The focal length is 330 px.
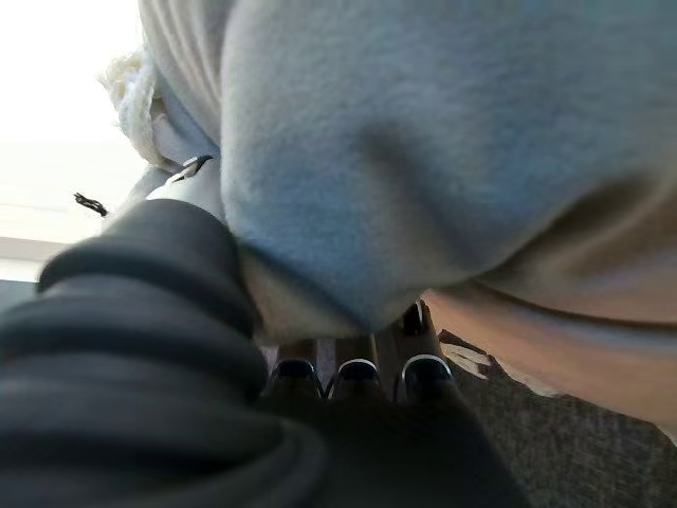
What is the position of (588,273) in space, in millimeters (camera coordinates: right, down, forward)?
(56, 8, 68)

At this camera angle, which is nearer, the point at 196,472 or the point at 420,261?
the point at 196,472

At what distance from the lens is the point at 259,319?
0.244 feet

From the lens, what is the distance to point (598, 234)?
6.0 centimetres

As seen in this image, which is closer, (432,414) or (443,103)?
(443,103)

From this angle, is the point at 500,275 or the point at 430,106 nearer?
the point at 430,106

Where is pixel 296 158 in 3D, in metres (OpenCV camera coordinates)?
(-0.003, -0.014, 0.061)

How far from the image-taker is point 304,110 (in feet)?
0.191

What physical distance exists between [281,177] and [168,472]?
1.87 inches

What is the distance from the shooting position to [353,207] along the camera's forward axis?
61mm

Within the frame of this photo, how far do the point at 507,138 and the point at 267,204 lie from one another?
4.3cm

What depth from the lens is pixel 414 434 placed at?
6.6 cm

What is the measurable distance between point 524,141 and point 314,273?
4.2 cm

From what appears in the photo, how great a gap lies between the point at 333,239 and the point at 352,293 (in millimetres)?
12

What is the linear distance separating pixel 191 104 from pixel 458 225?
0.086 meters

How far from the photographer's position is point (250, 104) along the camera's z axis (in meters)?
0.063

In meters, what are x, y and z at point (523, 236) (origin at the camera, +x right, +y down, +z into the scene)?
(0.038, 0.000, 0.060)

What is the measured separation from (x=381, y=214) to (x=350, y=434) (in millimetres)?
42

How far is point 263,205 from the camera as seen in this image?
2.61 inches

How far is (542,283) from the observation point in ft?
0.236

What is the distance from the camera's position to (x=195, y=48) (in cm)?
8.0
